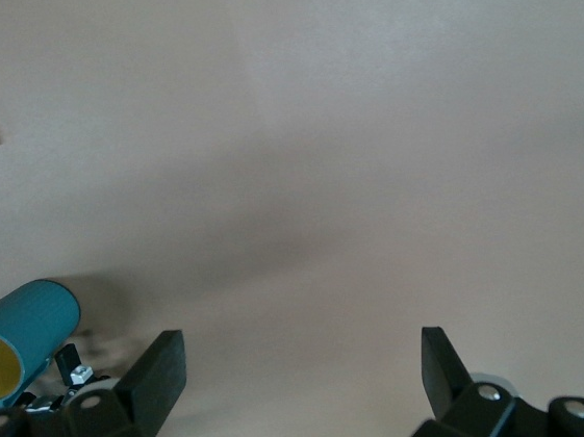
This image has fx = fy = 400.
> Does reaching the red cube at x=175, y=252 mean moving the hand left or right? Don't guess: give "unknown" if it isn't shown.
unknown
> Q: how far are the fingertips from the cup? Don't guess: give "unknown" if it isn't shown.
365 mm
